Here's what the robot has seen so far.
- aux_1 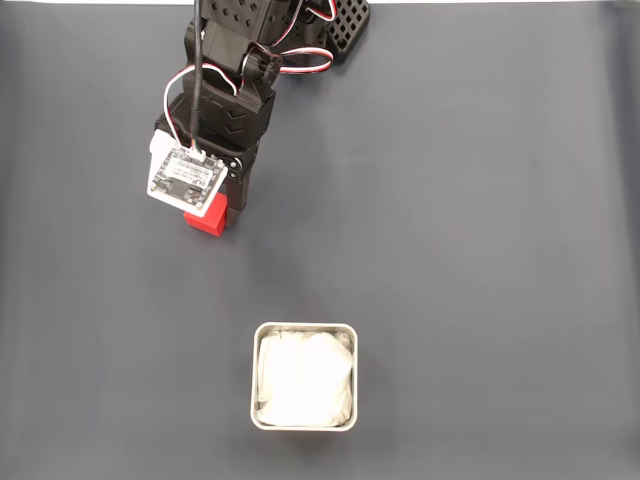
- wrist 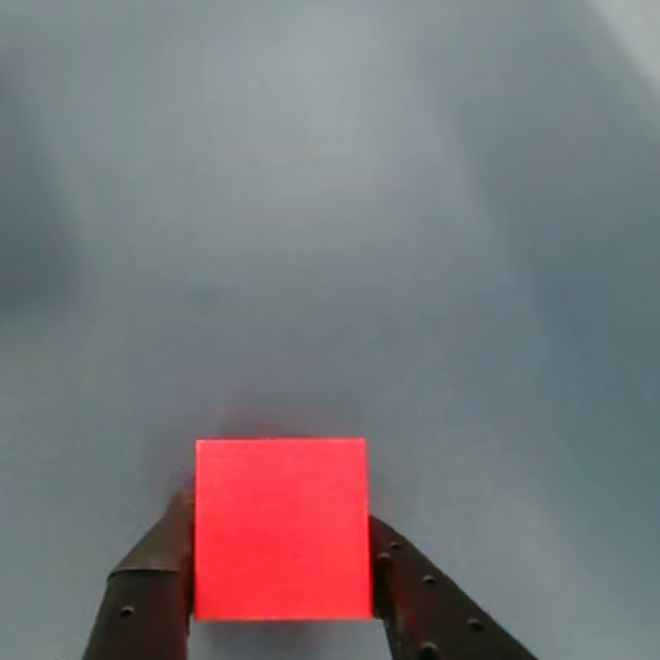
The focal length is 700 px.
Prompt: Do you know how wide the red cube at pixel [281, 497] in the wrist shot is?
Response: 33 millimeters

